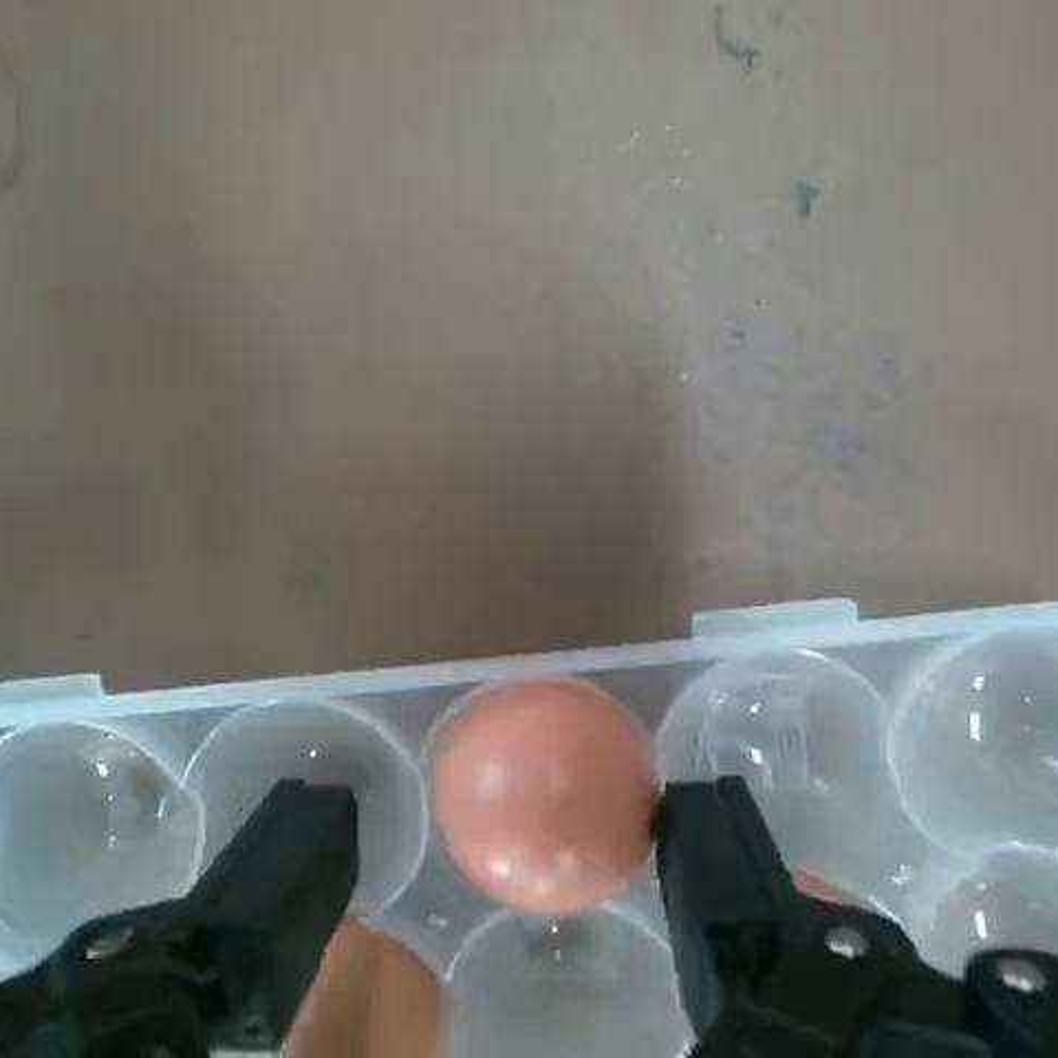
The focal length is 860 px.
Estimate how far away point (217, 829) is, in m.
0.178
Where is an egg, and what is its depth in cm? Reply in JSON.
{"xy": [543, 765], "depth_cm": 14.9}
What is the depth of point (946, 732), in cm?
17.8
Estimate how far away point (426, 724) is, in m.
0.170
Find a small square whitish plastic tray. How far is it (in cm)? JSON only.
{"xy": [1012, 776], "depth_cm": 17.9}
